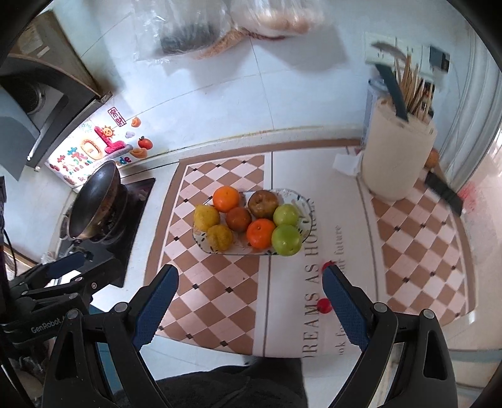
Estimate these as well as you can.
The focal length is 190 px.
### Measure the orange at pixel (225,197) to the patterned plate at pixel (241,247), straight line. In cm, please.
11.6 cm

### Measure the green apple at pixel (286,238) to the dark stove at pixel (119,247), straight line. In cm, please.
53.7 cm

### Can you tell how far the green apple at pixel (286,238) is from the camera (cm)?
34.2 cm

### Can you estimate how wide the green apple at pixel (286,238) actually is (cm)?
5.5 cm

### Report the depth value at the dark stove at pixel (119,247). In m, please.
0.529 m

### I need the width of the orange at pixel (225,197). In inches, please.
2.6 in

